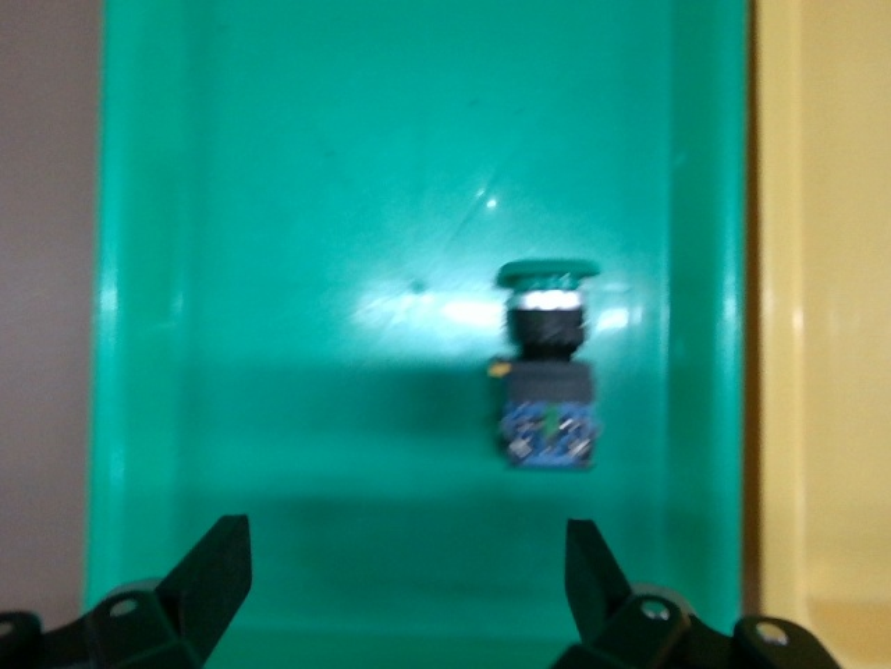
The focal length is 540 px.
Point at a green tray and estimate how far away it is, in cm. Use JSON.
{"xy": [329, 170], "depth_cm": 23.4}
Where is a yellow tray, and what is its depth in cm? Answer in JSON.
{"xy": [824, 49], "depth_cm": 22.6}
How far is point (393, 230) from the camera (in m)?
0.232
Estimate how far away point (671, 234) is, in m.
0.225
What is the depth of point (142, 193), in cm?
22.0
